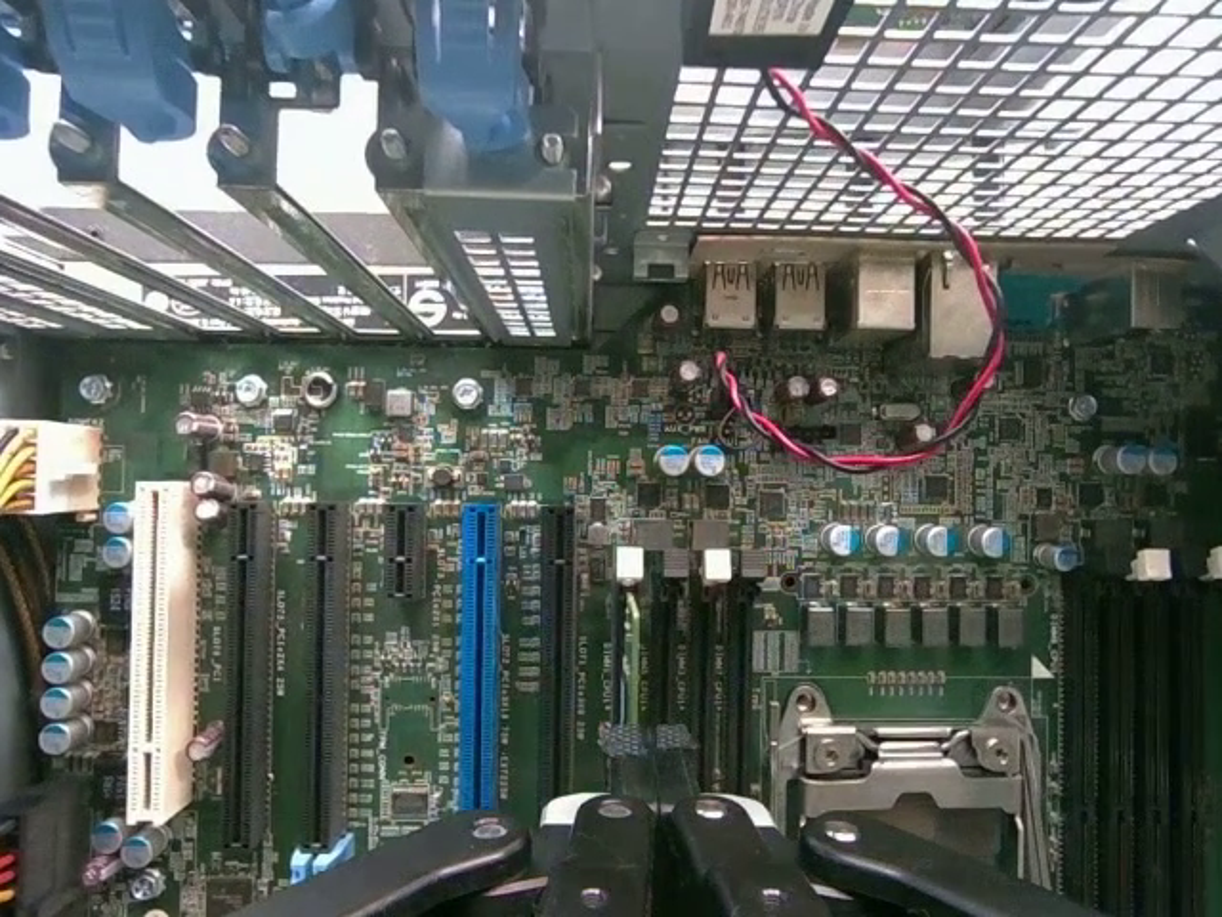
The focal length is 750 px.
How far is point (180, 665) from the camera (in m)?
0.194
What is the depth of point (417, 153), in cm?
9.6
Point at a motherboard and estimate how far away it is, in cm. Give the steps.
Location: (472, 562)
Opposite edges: (101, 629), (1064, 594)
Span in pixels = sqrt((1064 - 101)**2 + (629 - 594)**2) = 964 px
Physical span ~ 26.3 cm
Distance from the camera = focal length * physical span / span in pixels = 750 * 26.3 / 964 = 20.5 cm
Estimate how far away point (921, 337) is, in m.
0.183
